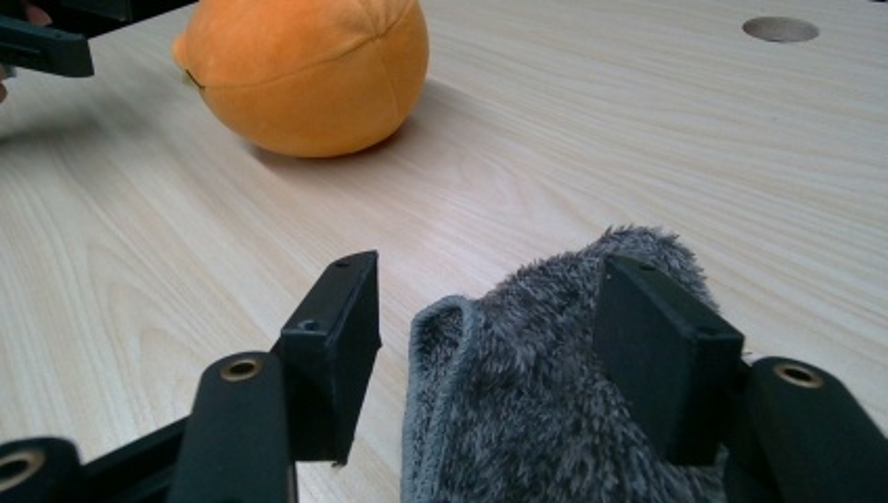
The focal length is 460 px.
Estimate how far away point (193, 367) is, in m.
0.186
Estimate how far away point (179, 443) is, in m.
0.064
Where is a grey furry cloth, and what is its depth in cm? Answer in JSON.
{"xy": [522, 434], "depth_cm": 13.5}
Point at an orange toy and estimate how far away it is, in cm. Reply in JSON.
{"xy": [304, 68], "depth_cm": 21.2}
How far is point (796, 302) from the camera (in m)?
0.179
